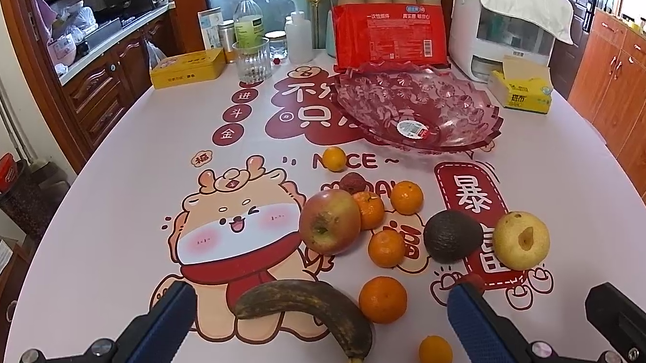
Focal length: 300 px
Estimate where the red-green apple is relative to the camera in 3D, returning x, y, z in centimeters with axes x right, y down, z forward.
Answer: (1.1, 1.9, 28.3)
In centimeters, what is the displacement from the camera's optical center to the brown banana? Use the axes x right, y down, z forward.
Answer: (-0.2, 9.0, 26.0)
